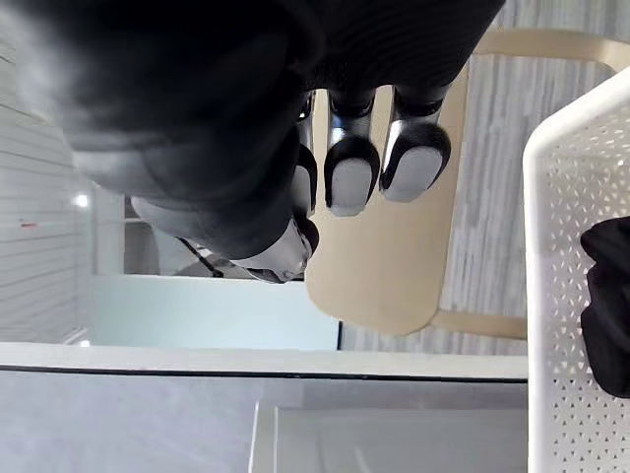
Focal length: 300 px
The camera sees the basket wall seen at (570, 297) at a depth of 260 mm.
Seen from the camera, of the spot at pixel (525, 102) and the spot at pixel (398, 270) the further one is the spot at pixel (525, 102).
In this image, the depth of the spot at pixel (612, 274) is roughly 243 mm.
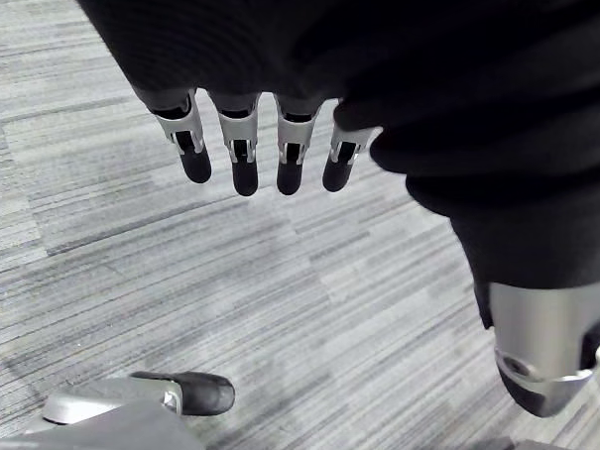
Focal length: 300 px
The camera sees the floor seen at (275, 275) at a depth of 633 mm.
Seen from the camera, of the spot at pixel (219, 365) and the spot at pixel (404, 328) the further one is the spot at pixel (404, 328).
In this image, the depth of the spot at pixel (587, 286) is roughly 90 mm.
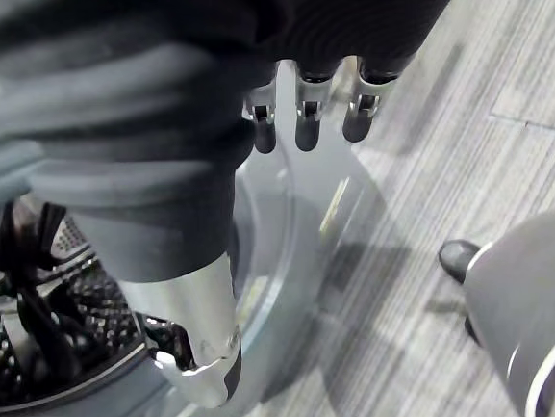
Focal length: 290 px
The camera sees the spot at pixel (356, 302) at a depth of 603 mm.
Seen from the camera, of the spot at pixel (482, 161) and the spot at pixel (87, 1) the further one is the spot at pixel (482, 161).
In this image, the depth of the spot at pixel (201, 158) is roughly 52 mm.
